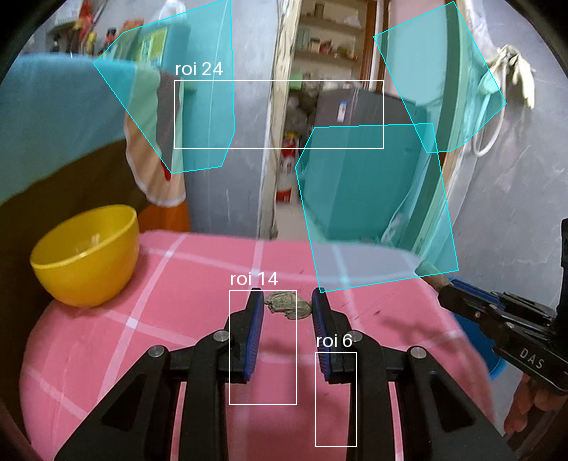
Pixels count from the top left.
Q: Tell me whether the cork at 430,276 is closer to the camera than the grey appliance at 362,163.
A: yes
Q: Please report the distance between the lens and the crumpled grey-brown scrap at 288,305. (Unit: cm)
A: 11.6
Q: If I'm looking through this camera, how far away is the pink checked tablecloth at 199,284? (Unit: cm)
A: 20.8
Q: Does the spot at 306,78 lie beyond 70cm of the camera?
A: yes
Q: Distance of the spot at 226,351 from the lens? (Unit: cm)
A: 7.4
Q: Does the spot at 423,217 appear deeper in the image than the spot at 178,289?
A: yes
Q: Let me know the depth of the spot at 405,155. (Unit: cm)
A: 97.5
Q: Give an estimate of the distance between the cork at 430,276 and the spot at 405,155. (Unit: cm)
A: 110.0
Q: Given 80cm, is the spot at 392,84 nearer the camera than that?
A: no
